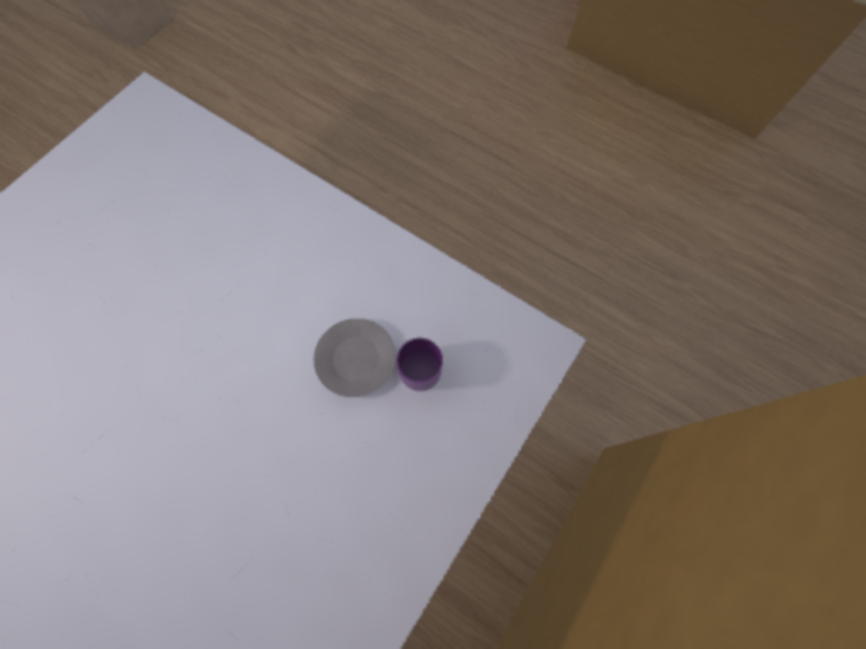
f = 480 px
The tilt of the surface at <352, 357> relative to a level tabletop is 0°.
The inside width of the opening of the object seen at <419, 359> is 7.7 cm.
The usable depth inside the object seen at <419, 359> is 7.3 cm.
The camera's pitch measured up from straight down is 20°.
